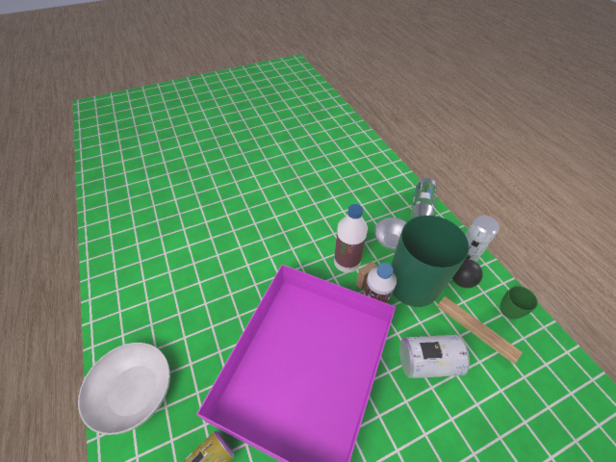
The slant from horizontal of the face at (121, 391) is 0 deg.
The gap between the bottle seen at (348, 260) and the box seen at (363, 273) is 3.0 centimeters.
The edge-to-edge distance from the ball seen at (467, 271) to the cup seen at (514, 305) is 5.3 centimeters.
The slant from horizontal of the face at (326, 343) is 0 deg.
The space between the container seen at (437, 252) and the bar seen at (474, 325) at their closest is 1.0 centimeters.
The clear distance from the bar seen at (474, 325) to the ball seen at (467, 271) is 4.0 centimeters.
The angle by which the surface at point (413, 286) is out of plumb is 2 deg.
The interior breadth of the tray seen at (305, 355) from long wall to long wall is 24.9 centimeters.
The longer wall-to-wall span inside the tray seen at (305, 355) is 31.5 centimeters.
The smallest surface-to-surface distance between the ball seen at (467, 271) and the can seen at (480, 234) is 1.2 centimeters.
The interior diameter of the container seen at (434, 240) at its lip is 12.6 centimeters.
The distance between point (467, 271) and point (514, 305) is 10.9 centimeters.
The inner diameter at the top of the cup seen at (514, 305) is 5.4 centimeters.
